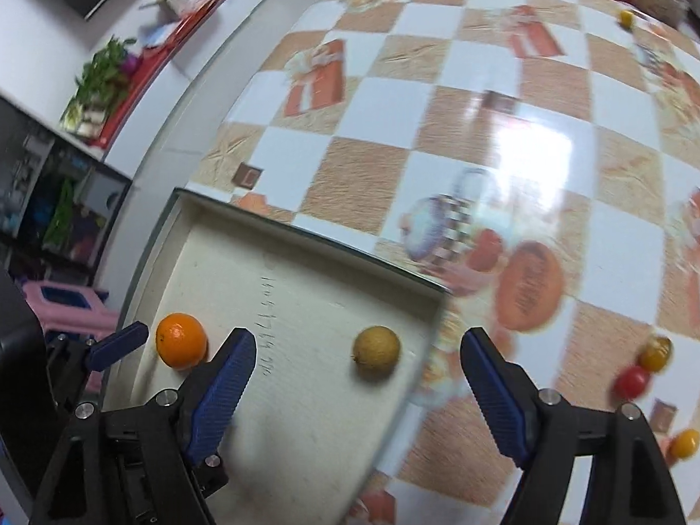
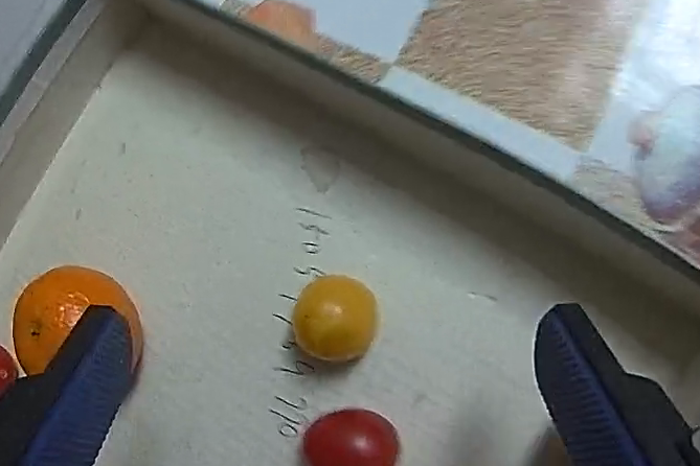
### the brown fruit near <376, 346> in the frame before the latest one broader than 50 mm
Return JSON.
{"result": false}

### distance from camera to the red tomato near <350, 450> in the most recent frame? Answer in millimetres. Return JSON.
{"result_mm": 138}

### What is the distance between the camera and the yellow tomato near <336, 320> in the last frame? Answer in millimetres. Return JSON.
{"result_mm": 149}

